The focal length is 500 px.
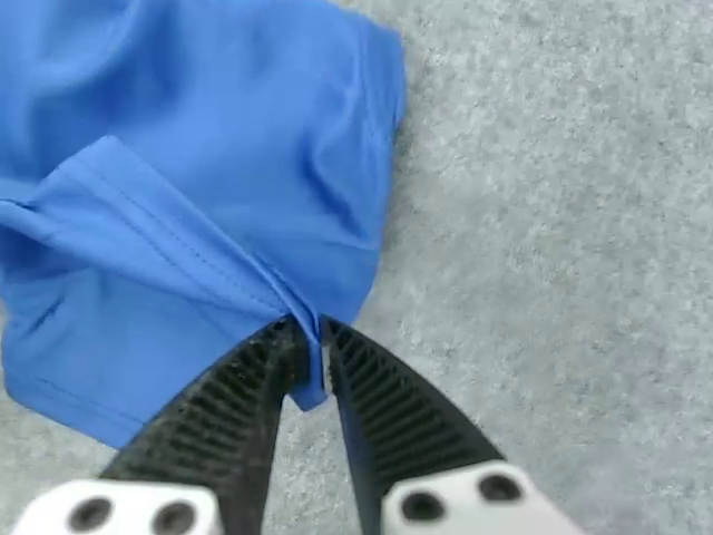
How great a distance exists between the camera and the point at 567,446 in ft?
0.941

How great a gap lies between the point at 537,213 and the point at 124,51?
215 mm

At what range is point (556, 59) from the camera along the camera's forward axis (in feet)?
0.894

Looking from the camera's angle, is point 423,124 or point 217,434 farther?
point 423,124

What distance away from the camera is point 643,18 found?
0.278m

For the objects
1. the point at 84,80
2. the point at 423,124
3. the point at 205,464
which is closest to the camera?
the point at 205,464

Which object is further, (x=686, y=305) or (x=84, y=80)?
(x=686, y=305)

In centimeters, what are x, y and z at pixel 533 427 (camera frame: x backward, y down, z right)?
(-28.3, 9.3, 10.2)

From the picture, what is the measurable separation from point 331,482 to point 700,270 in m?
0.241

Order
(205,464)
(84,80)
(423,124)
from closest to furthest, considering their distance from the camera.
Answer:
(205,464) → (84,80) → (423,124)

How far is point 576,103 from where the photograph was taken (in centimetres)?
27.6

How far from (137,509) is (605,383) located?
28.0 centimetres

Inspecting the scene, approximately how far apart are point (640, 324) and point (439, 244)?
0.415ft

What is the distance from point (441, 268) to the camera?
0.271 metres

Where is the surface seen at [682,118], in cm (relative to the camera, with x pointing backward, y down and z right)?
(-28.5, -8.0, 18.7)

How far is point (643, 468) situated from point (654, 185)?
16.4cm

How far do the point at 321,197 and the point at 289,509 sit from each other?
167 mm

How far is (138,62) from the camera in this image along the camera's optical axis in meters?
0.212

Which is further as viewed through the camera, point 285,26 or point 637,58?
point 637,58

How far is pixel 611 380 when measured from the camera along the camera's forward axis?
0.946 feet

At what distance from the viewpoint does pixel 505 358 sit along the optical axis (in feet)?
0.914

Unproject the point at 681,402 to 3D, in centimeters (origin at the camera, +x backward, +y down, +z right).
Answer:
(-29.6, 8.3, 19.3)

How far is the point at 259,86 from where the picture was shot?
0.214 m
